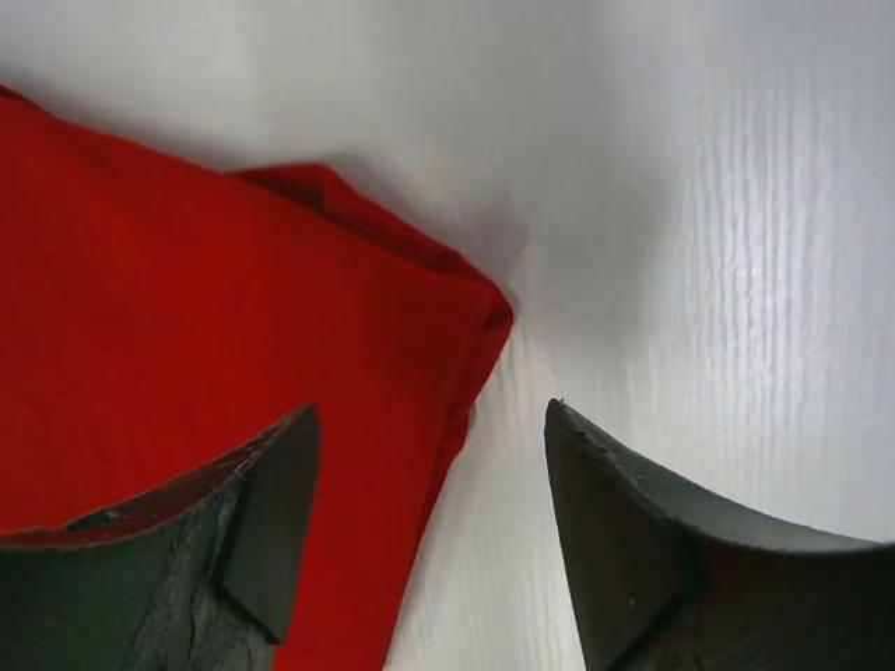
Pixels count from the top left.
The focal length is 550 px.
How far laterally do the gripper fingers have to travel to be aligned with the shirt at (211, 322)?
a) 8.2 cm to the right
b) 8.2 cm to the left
b
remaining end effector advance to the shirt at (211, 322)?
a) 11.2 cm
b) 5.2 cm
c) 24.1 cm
b
